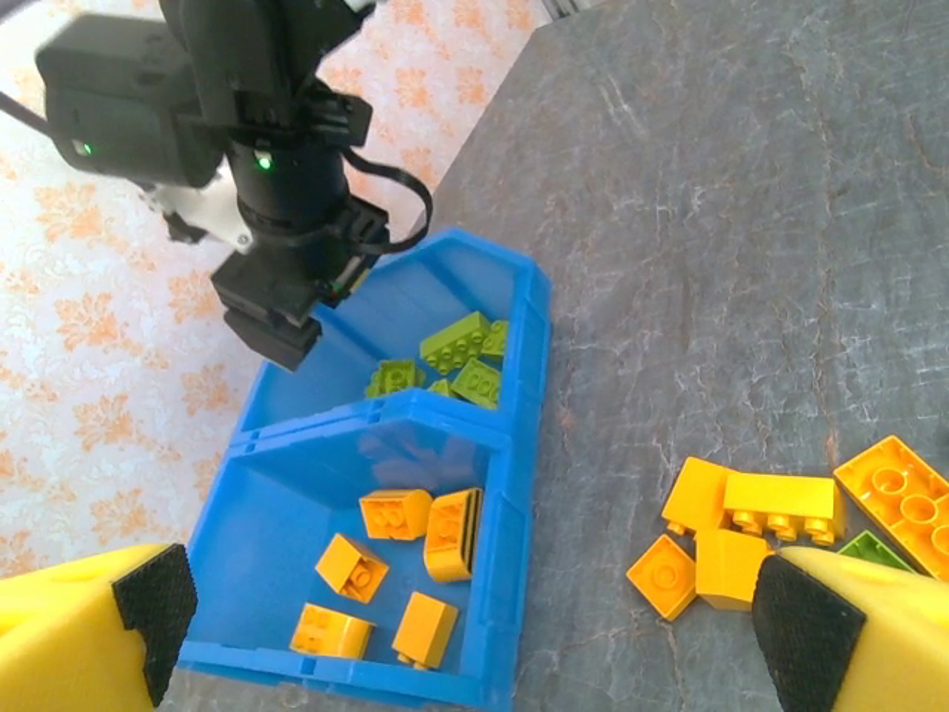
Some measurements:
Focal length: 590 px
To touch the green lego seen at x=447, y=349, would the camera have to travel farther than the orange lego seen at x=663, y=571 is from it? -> yes
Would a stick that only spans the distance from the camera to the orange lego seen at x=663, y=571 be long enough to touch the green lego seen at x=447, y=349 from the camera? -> no
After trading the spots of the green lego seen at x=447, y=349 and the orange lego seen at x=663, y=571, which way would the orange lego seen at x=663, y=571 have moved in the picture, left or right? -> left
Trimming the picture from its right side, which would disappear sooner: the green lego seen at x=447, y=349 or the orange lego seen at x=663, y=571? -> the orange lego
